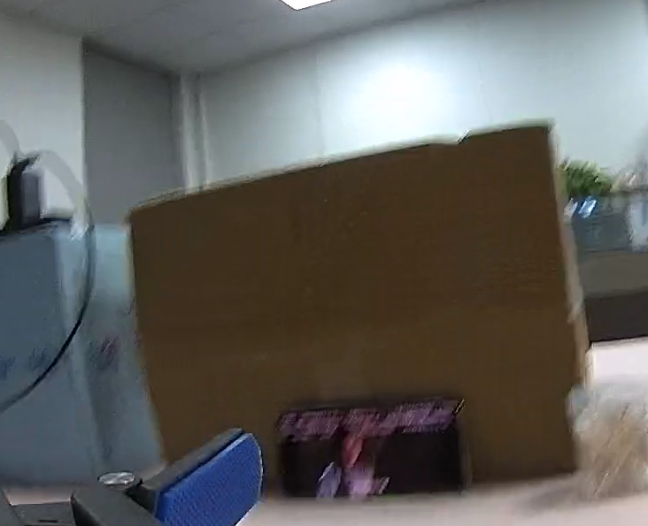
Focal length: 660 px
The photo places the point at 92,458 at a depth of 67.9 centimetres.
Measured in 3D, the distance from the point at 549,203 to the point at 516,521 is 24.6 centimetres.
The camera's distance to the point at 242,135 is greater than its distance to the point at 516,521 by 443.8 centimetres.
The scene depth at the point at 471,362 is 52.5 centimetres.
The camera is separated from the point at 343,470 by 54.9 centimetres.
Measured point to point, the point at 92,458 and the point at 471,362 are 43.1 centimetres apart.
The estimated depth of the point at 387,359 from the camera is 55.7 centimetres.
